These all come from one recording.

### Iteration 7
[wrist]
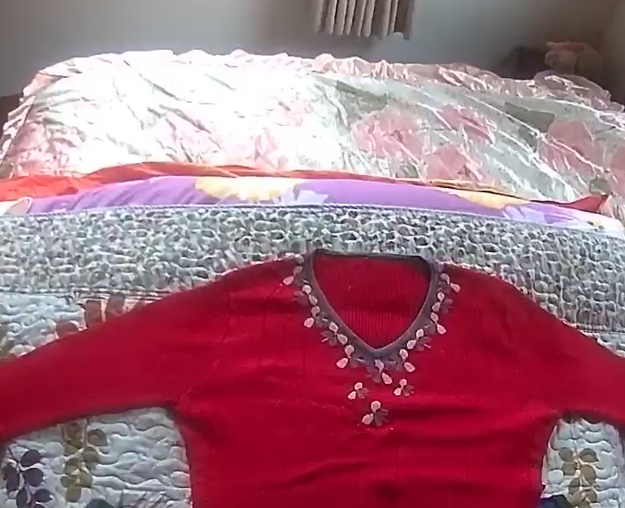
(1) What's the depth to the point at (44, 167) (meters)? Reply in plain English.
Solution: I'd say 1.15 m.
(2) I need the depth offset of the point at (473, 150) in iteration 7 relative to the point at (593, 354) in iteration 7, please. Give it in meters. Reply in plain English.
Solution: Estimated 0.66 m.
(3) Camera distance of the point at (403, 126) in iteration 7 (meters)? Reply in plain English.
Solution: 1.35 m.

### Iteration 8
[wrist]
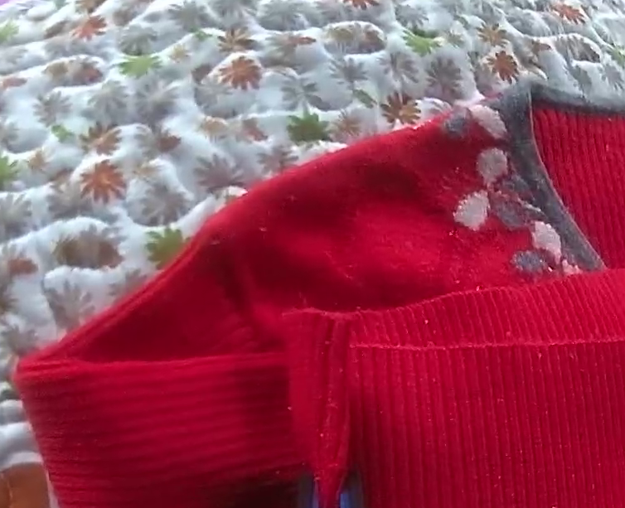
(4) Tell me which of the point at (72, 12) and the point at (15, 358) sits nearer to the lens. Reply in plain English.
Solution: The point at (15, 358) sits closer.
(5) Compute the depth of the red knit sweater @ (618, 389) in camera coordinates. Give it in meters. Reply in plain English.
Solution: 0.13 m or so.
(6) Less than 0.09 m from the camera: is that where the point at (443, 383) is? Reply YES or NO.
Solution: NO
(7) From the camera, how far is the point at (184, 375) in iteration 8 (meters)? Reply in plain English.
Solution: It's about 0.12 m away.

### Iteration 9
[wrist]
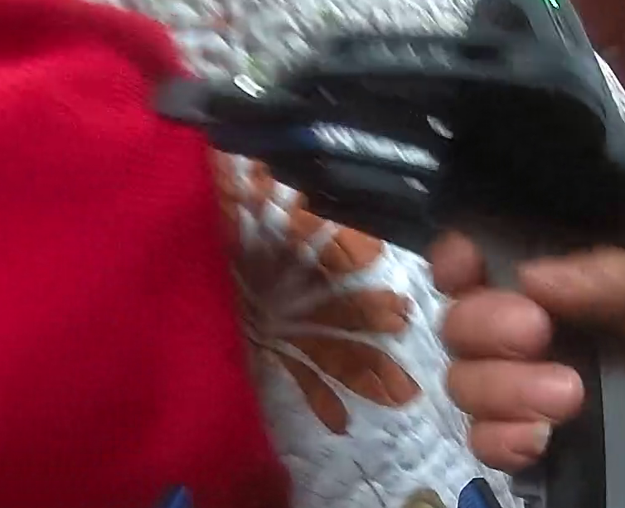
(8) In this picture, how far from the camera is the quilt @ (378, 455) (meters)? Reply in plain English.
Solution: Roughly 0.20 m.
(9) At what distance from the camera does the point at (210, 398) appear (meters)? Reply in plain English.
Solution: 0.14 m.
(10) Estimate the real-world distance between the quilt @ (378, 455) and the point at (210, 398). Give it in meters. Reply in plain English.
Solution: Roughly 0.09 m in a straight line.
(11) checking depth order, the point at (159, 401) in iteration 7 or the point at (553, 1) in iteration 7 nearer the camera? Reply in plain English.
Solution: It looks like the point at (159, 401) in iteration 7 is nearer.
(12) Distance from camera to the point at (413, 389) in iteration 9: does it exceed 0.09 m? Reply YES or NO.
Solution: YES
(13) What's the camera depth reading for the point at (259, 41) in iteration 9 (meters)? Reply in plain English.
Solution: Estimated at 0.23 m.
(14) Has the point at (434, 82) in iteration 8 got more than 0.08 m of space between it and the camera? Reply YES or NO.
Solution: YES
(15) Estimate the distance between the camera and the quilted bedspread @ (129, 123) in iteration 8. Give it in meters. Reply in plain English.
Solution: Its depth is about 0.15 m.
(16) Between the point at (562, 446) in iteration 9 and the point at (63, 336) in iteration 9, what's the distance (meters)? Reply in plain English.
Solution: My estimate is 0.14 m.
